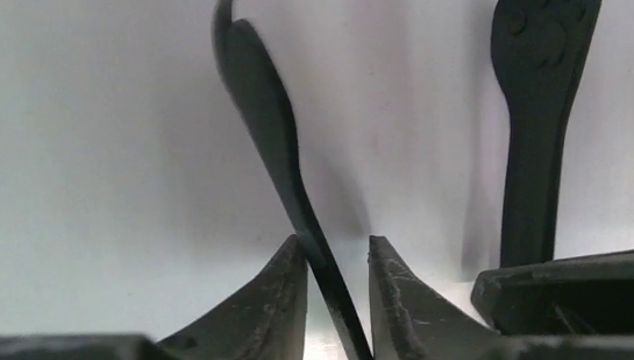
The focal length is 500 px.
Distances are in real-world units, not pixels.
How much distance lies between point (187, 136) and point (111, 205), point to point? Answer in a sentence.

It comes to 29 mm.

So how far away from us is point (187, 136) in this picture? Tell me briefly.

Roughly 148 mm from the viewpoint.

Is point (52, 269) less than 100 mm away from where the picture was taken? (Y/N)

N.

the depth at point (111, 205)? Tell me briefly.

About 146 mm.

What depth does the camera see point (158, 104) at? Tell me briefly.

About 146 mm from the camera.

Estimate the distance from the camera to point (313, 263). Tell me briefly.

Approximately 151 mm.

